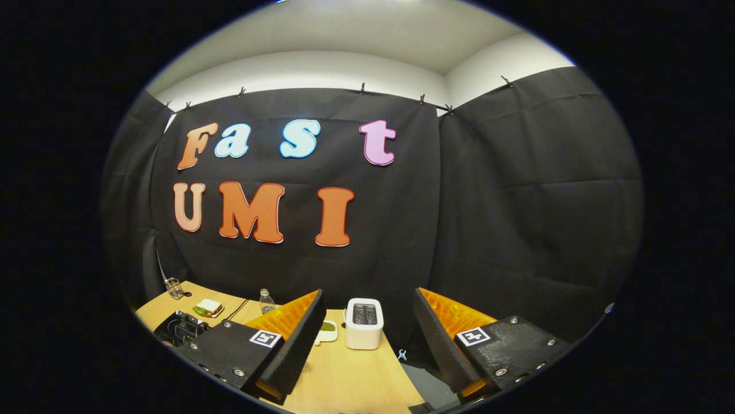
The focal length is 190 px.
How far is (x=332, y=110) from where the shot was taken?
2.707 feet

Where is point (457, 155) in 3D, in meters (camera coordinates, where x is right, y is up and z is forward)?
(0.476, 0.339, 0.863)

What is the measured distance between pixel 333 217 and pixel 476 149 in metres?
0.770

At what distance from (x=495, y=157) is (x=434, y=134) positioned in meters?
0.428

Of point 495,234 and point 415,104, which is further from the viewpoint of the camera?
point 415,104

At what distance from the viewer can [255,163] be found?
756mm

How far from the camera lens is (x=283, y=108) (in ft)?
2.595

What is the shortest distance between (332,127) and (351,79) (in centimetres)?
170.9

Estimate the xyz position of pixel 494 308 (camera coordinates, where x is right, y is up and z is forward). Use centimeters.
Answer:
(46.4, -40.5, 46.7)

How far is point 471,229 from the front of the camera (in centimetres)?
71.3

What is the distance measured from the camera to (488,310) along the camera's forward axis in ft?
1.614

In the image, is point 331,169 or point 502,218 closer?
point 502,218

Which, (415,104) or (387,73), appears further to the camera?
(387,73)

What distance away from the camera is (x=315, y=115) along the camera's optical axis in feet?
2.660

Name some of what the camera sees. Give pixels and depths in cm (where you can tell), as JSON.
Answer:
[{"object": "tabletop", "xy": [344, 379]}, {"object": "sandwich", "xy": [208, 307]}, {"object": "white toaster", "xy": [364, 322], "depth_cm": 47.4}, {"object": "water bottle", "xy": [265, 299]}]

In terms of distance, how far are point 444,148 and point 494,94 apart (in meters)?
0.491

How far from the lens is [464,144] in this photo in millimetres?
794

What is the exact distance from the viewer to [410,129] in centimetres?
89.2
